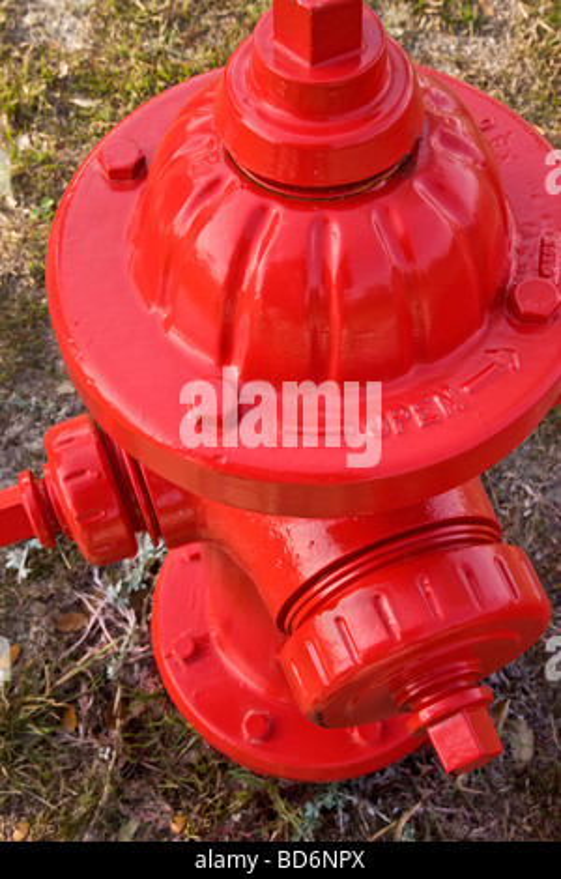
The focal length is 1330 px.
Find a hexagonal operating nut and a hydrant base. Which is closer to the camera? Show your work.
Hexagonal operating nut: pixel (464, 739), depth ≈ 80.9 cm
Hydrant base: pixel (244, 676), depth ≈ 104.9 cm
Compare the depths: 80.9 < 104.9
Closer to the camera: hexagonal operating nut
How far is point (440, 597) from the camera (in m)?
0.77
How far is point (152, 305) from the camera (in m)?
0.74
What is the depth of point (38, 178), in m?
1.33
